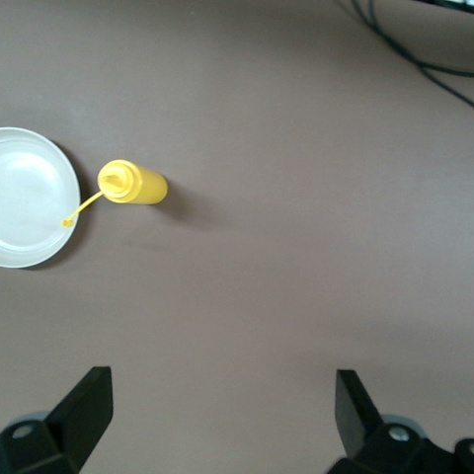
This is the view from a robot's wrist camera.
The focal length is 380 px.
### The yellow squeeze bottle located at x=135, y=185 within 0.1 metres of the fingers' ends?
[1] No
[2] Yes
[1] No

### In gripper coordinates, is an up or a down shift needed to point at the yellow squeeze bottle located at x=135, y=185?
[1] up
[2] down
[1] up

